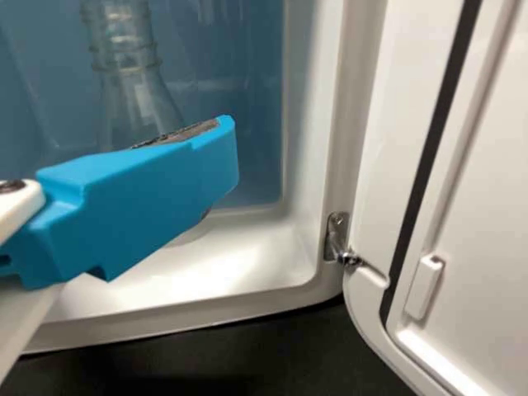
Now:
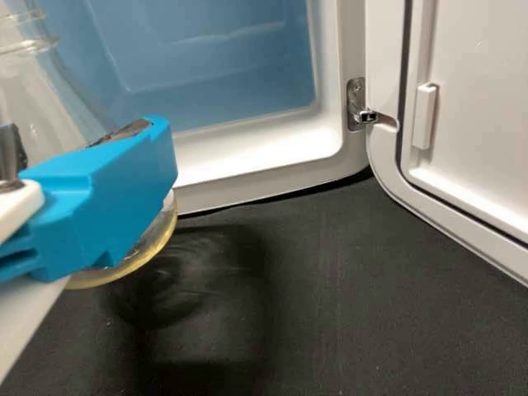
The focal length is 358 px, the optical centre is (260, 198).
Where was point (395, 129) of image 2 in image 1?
[384, 283]
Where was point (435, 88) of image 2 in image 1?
[441, 265]
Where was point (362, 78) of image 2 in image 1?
[347, 214]
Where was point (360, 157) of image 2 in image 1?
[332, 286]
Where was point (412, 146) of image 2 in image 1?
[404, 310]
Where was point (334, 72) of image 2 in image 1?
[313, 196]
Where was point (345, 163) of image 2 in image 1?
[313, 291]
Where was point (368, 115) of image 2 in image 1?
[351, 259]
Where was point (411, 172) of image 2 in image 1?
[398, 334]
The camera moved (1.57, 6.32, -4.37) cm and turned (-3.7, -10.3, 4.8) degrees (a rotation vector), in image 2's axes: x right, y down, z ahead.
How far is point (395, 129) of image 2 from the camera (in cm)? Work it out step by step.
In image 1: (384, 283)
Lens distortion: small
With the camera's turn undone = (384, 283) rotated by (3.7, 10.3, -4.8) degrees = (466, 251)
Parallax in y = 251 - 129 = 122 px
Pixels from centre = 251 - 198 = 53 px
Depth = (focal length · move down - pixels from centre · move ahead) / parallax = (358 · 6.32 - 53 · (-4.37)) / 122 = (2262.56 - (-231.61)) / 122 = 2494.17 / 122 = 20.4 cm
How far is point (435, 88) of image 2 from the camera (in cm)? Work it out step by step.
In image 1: (441, 265)
Lens distortion: small
With the camera's turn undone = (441, 265) rotated by (3.7, 10.3, -4.8) degrees = (533, 228)
Parallax in y = 228 - 88 = 140 px
Pixels from centre = 228 - 198 = 30 px
Depth = (focal length · move down - pixels from centre · move ahead) / parallax = (358 · 6.32 - 30 · (-4.37)) / 140 = (2262.56 - (-131.1)) / 140 = 2393.66 / 140 = 17.1 cm
